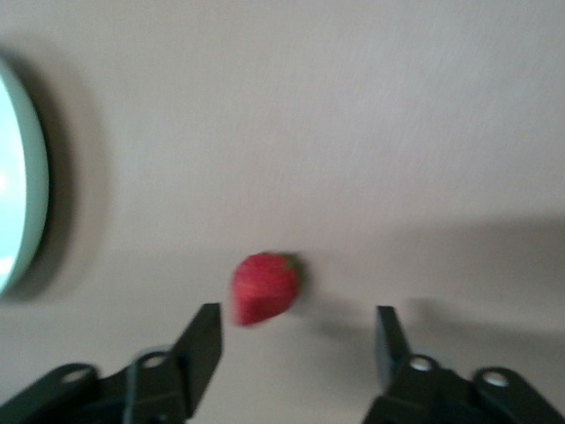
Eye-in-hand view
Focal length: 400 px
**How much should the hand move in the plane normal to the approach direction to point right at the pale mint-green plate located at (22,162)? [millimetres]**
Move 182 millimetres left and 60 millimetres up.

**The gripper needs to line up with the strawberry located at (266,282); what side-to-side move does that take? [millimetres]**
From here, 17 millimetres left.

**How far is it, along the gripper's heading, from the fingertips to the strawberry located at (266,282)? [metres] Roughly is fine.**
The strawberry located at (266,282) is 0.02 metres ahead.

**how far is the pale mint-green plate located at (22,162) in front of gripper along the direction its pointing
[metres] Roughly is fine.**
0.10 metres more.

